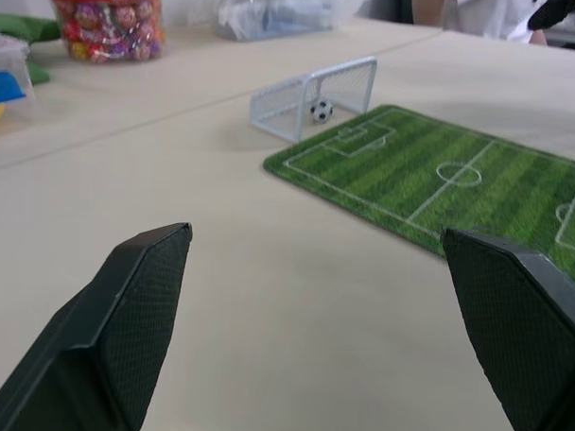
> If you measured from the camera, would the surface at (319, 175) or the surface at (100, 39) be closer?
surface at (319, 175)
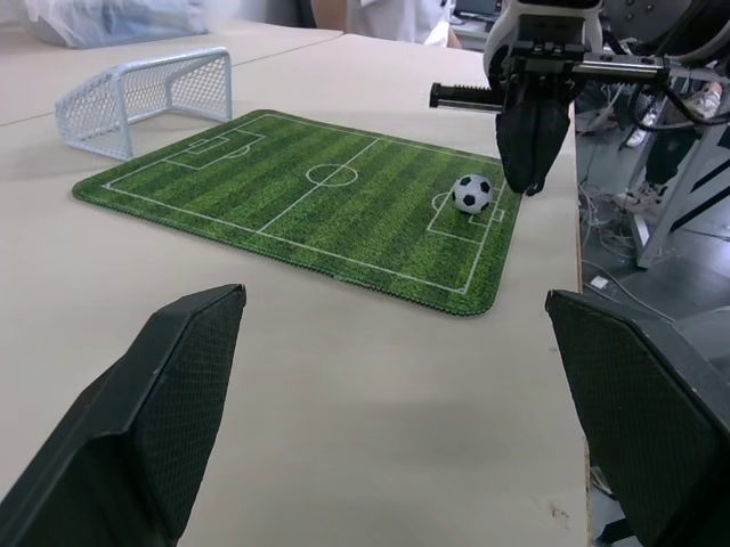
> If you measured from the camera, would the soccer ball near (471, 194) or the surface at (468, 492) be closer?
surface at (468, 492)
